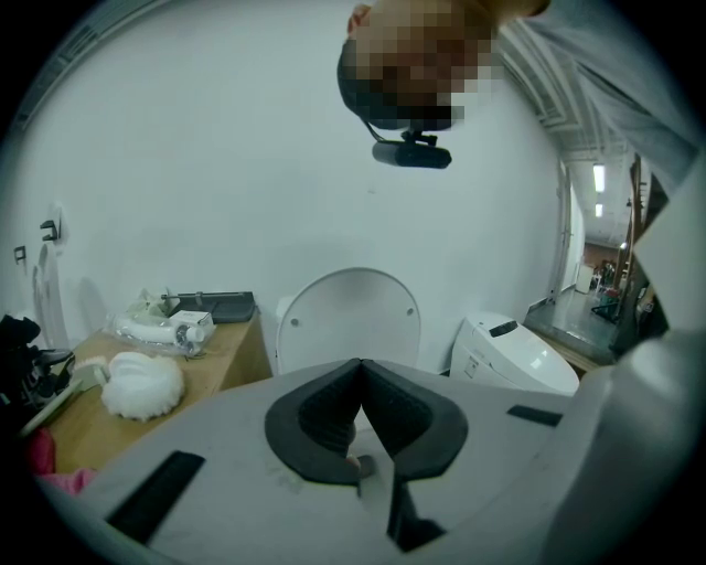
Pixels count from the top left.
the surface at column 446, row 188 depth from viewpoint	23.1 inches.
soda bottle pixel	No soda bottle in this image.
plain white wall (x, y)	column 222, row 167
the black tray depth (from camera)	17.1 inches.
